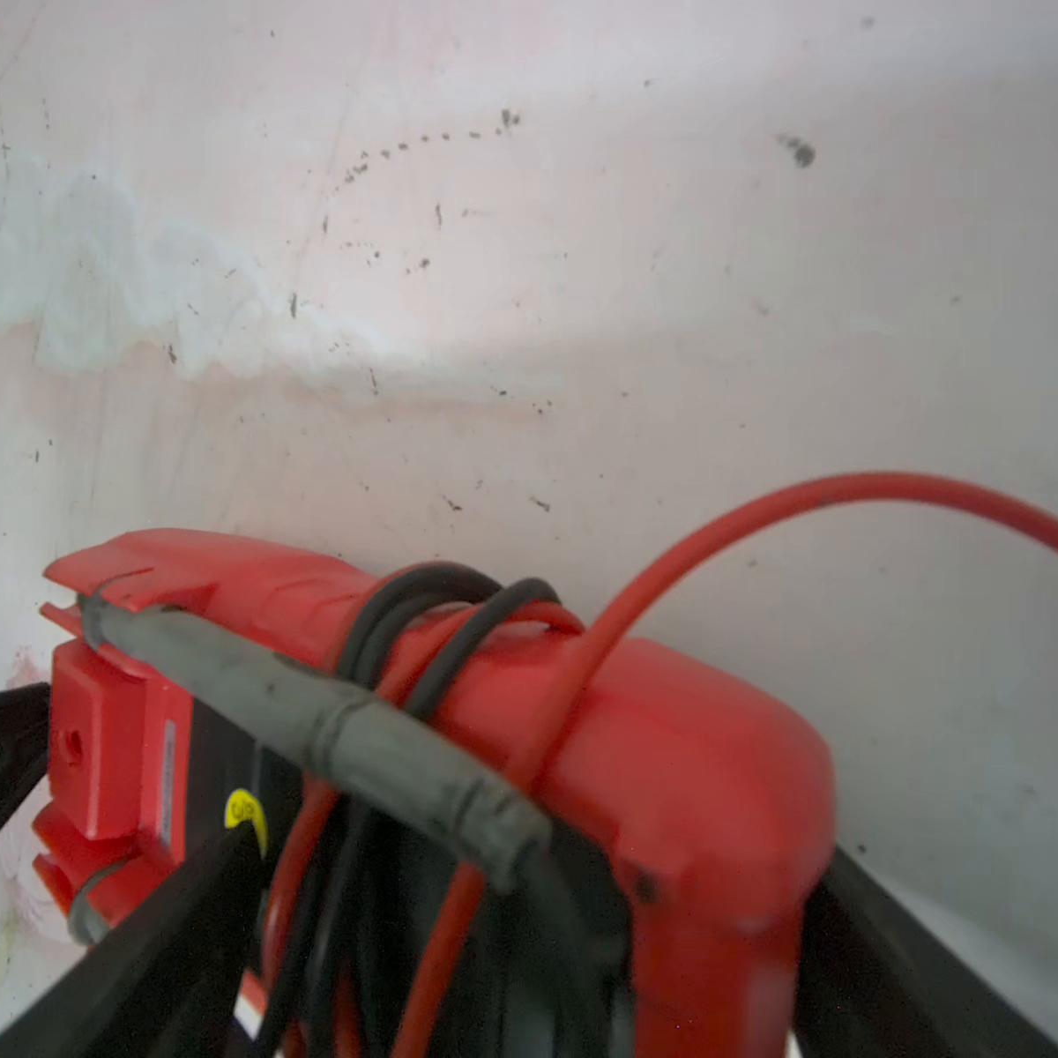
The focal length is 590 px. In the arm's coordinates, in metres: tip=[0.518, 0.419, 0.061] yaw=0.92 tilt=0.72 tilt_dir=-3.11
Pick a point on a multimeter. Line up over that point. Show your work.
Multimeter: at (671, 731)
Where the gripper would land: (583, 792)
Offset right in the picture ≈ 0.032 m
Offset up in the picture ≈ 0.027 m
Picture right, in the arm's axes = (cos(yaw), sin(yaw)) = (cos(0.92), sin(0.92)) = (0.606, 0.796)
Picture up, in the arm's axes = (-sin(yaw), cos(yaw)) = (-0.796, 0.606)
Move = offset right * picture right + offset up * picture up = 0.032 * (0.606, 0.796) + 0.027 * (-0.796, 0.606) = (-0.002, 0.042) m
Goal = tip + move = (0.518, 0.419) + (-0.002, 0.042) = (0.516, 0.461) m
Distance to move = sqrt((-0.002)^2 + 0.042^2) = 0.042 m
Already lined up (within 0.02 m)? 0.042 >= 0.02, so no
